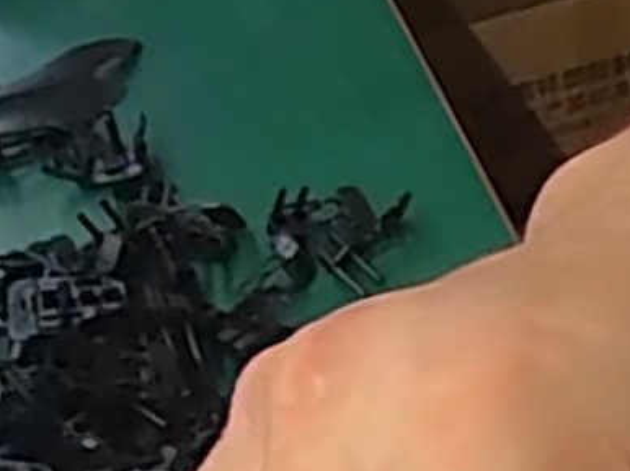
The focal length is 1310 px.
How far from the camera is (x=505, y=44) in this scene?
110.9 cm

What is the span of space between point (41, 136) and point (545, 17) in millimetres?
645

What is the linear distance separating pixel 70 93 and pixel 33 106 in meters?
0.021

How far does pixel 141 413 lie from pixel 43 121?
179 mm

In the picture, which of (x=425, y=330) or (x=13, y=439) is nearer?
(x=425, y=330)

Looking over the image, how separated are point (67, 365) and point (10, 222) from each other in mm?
141

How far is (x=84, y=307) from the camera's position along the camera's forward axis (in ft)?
1.408

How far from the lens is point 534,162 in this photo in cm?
120.4

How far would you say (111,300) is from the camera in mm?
432

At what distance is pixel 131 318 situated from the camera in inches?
17.02

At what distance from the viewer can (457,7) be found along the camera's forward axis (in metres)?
1.050

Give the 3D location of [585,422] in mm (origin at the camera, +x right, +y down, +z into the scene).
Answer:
(32, 22, 152)

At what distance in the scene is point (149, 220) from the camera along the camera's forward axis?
1.619ft

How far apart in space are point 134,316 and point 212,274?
65 millimetres

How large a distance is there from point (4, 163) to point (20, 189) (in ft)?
0.042

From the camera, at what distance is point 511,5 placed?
107.8 centimetres

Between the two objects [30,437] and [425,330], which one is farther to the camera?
[30,437]

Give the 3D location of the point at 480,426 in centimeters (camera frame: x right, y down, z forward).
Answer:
(1.9, 2.2, 15.0)

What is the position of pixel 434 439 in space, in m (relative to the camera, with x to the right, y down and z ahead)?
(0.014, 0.024, 0.151)

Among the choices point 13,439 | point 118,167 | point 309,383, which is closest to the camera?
point 309,383

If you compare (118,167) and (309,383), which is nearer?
(309,383)

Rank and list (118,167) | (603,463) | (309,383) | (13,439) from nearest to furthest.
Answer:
(603,463) → (309,383) → (13,439) → (118,167)

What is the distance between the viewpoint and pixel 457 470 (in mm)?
147
